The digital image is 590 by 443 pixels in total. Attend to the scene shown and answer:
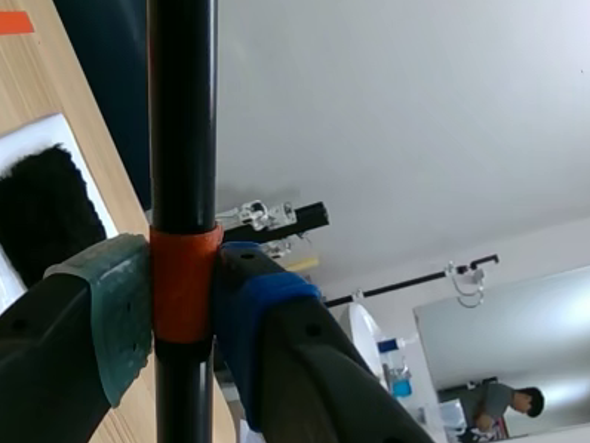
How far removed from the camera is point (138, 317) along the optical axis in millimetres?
112

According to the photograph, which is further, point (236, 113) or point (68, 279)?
point (236, 113)

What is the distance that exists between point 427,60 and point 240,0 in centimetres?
53.9

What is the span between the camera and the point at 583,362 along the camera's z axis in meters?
2.43

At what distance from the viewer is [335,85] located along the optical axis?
5.487 feet

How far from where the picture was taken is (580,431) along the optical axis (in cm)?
226.3

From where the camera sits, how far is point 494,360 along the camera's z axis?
2496 millimetres

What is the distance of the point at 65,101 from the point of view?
21.21 inches

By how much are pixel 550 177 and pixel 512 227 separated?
34.1cm

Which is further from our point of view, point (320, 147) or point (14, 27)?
point (320, 147)

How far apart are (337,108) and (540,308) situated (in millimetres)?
1336

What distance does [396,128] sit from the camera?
6.056 ft

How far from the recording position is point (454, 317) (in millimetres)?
2545

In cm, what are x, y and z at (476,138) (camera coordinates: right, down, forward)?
(57.4, -26.3, 192.5)

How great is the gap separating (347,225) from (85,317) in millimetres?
2239

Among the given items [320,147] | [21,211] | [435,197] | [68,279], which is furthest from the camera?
[435,197]

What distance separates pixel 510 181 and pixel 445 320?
2.317 ft

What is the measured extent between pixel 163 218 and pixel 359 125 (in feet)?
5.74

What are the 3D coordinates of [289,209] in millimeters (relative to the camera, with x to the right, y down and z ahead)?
(-21, -38, 1945)

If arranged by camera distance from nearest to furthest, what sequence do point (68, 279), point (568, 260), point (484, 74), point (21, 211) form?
1. point (68, 279)
2. point (21, 211)
3. point (484, 74)
4. point (568, 260)

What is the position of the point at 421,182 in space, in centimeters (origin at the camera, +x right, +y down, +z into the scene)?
(44.4, -13.4, 211.8)

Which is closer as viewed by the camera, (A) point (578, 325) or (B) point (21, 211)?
(B) point (21, 211)

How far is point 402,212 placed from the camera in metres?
2.28
